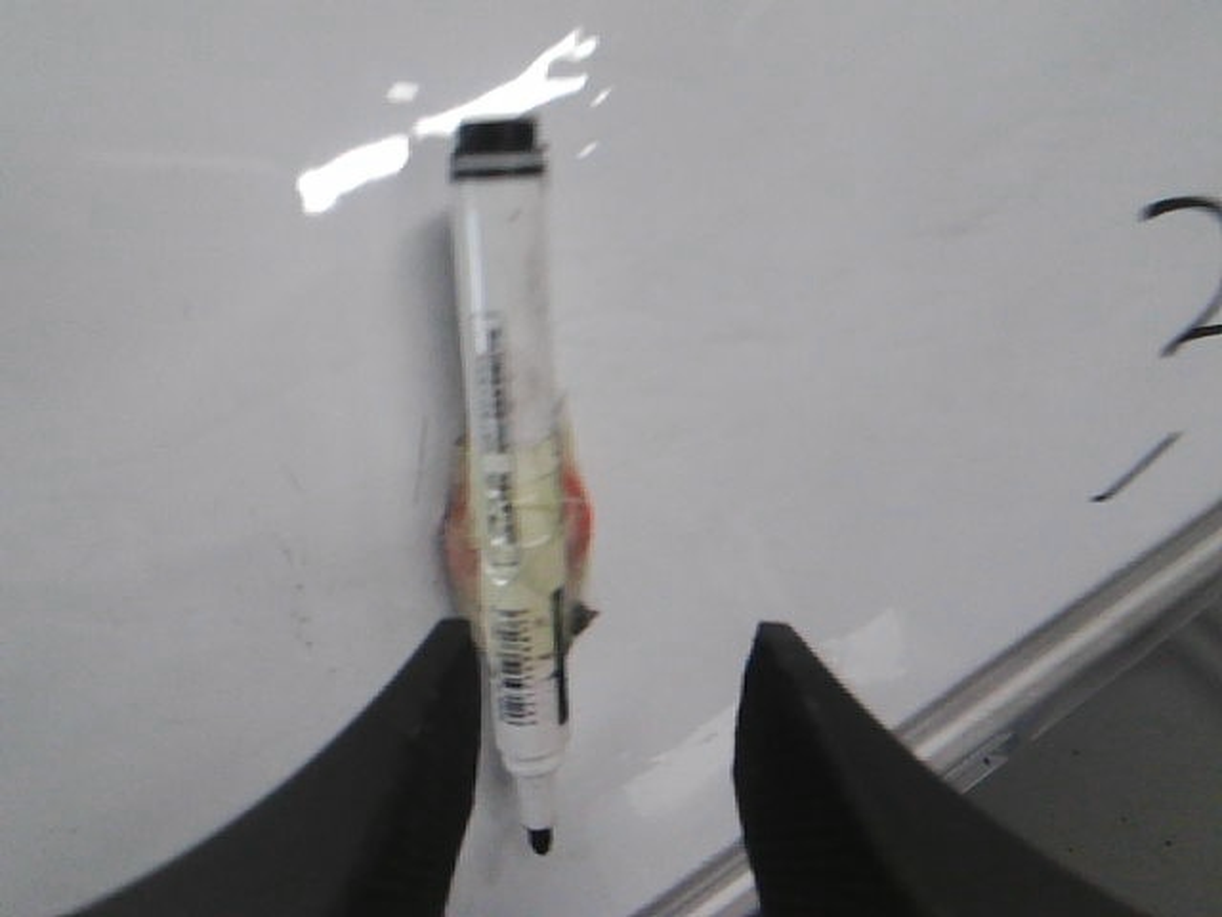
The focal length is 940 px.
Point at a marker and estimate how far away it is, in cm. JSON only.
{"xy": [520, 511], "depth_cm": 16.4}
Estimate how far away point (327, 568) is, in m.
0.18
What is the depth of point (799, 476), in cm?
21.3
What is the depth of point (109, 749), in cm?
16.9
